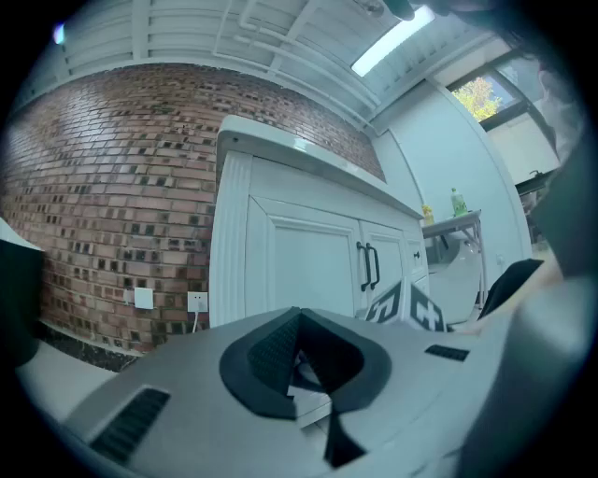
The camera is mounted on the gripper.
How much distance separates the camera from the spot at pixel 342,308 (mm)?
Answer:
287 mm
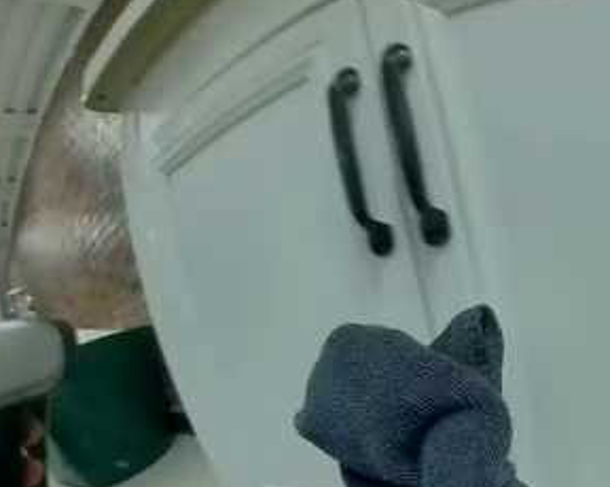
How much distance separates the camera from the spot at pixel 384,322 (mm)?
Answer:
207 mm
